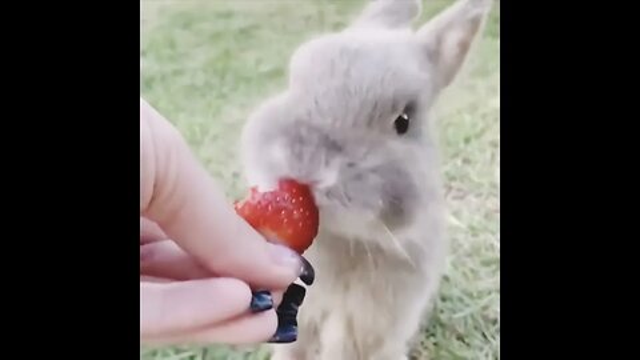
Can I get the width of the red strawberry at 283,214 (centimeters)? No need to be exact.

approx. 3cm

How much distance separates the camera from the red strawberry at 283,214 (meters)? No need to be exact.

approx. 0.56m

